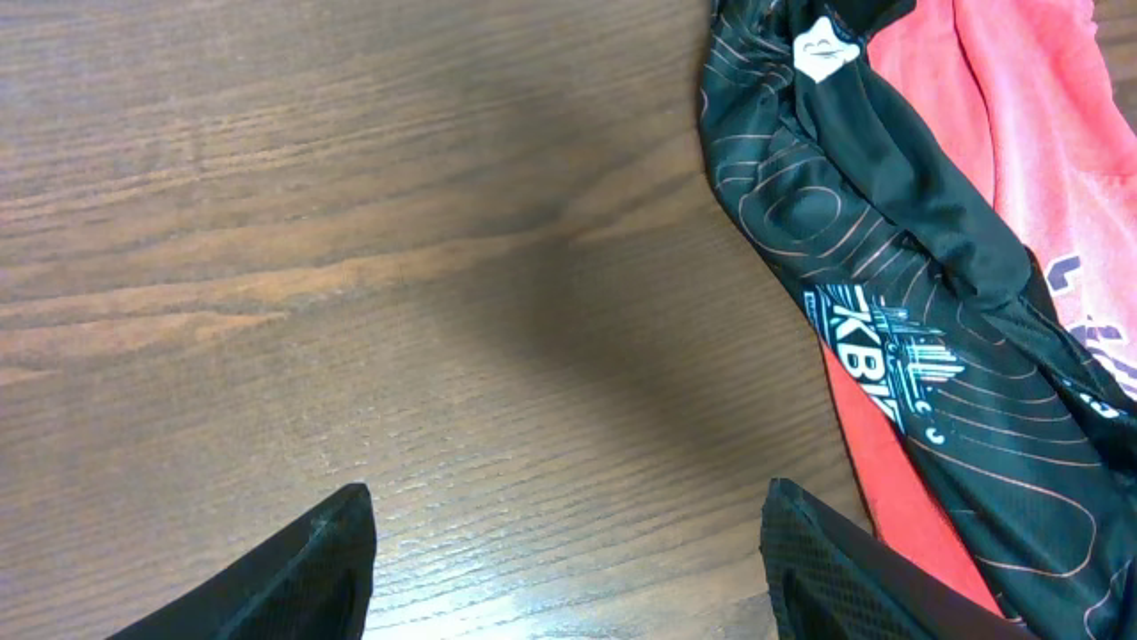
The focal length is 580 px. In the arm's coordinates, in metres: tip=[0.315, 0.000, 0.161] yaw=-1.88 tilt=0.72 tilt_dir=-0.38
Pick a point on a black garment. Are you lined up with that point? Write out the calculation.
Black garment: at (901, 265)
Spot straight below the gripper: (537, 503)
Offset right in the picture ≈ 0.164 m
Offset up in the picture ≈ 0.106 m
Picture right, in the arm's axes = (cos(yaw), sin(yaw)) = (cos(-1.88), sin(-1.88)) = (-0.304, -0.953)
Picture up, in the arm's axes = (-sin(yaw), cos(yaw)) = (0.953, -0.304)
Move = offset right × picture right + offset up × picture up = 0.164 × (-0.304, -0.953) + 0.106 × (0.953, -0.304) = (0.051, -0.189) m
Goal = tip + move = (0.315, 0.000) + (0.051, -0.189) = (0.366, -0.189) m
Distance to move = √(0.051² + (-0.189)²) = 0.196 m
Lined up (within 0.02 m)? 0.196 ≥ 0.02, so no
